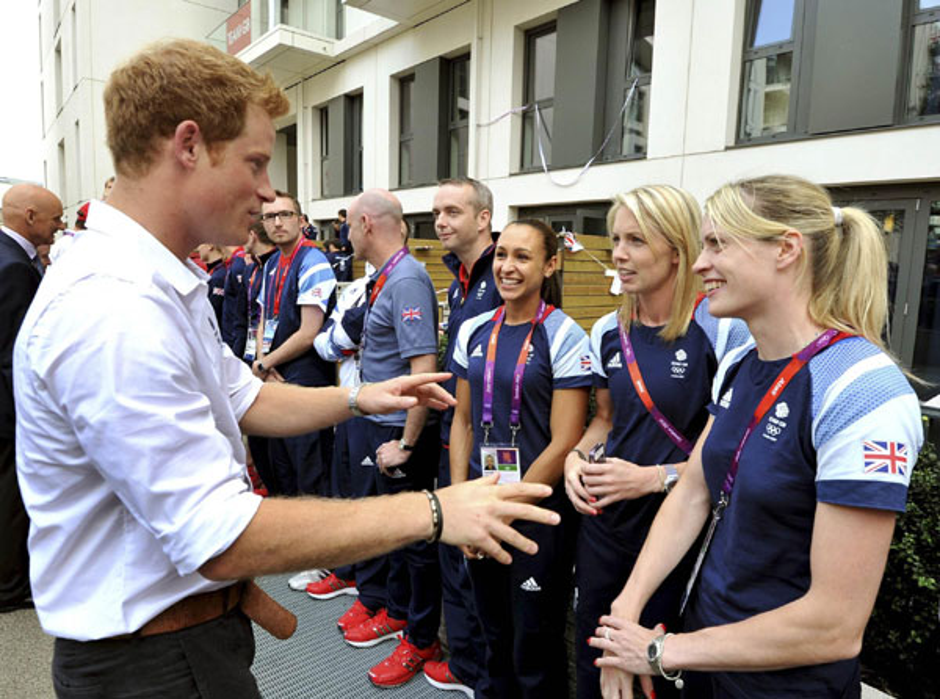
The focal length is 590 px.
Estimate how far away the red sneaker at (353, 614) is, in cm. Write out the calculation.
Opposite edges: (366, 606), (342, 632)
Actual span across the view ≈ 20.1 cm
Span in pixels = √((366 − 342)² + (632 − 606)²) = 35 px
Depth = focal length × actual span / span in pixels = 590 × 20.1 / 35 = 338.8 cm
